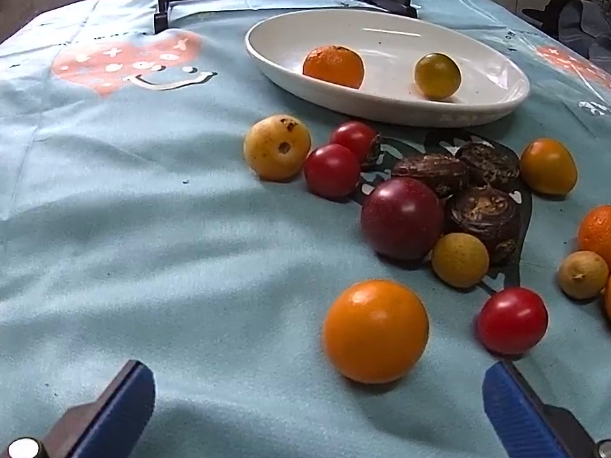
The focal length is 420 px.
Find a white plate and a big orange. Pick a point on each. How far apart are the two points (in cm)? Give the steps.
White plate: at (391, 44), depth ≈ 42.6 cm
Big orange: at (376, 330), depth ≈ 13.6 cm
Gap across the image ≈ 26.0 cm
Depth gap = 42.6 - 13.6 = 29.0 cm
Total distance = sqrt(gap across the image^2 + depth gap^2) = sqrt(26.0^2 + 29.0^2) = 38.9 cm
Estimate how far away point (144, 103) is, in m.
0.296
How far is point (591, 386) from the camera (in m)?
0.153
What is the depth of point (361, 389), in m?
0.153
